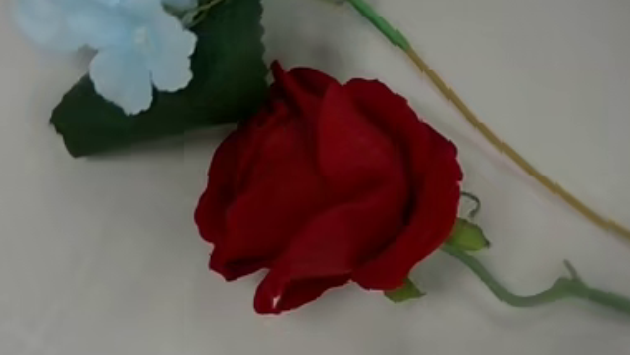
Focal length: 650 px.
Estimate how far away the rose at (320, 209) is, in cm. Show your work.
Real size ≈ 8.1 cm
Opposite edges: (255, 306), (398, 96)
Size in pixels = sqrt((398 - 255)^2 + (306 - 96)^2) = 254 px
Depth = focal length * real size / size in pixels = 650 * 8.1 / 254 = 20.7 cm
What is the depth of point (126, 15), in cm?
20.5
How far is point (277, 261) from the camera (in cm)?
19.1
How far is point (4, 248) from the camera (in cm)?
22.7
